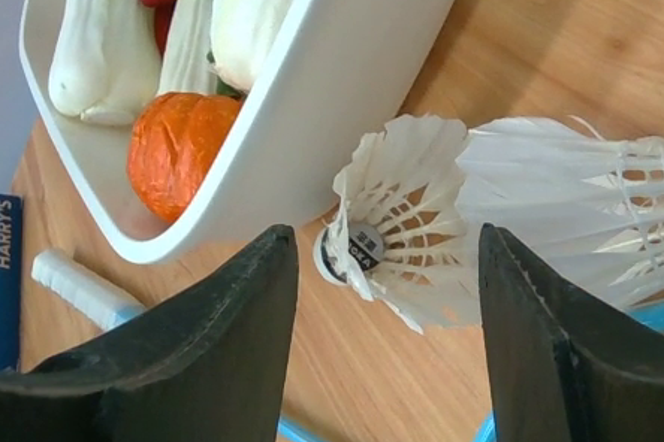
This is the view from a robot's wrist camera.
Sliding the white racket handle near 88,291 over to the shuttlecock near 634,212 would move it in the image in this vertical direction: up.
Horizontal direction the shuttlecock near 634,212 must be moved in the image to align with the gripper: left.
Compared with the shuttlecock near 634,212, the white racket handle near 88,291 is, in distance from the camera, farther.
Moving the white racket handle near 88,291 over to the shuttlecock near 634,212 requires a horizontal shift in the frame to the right.
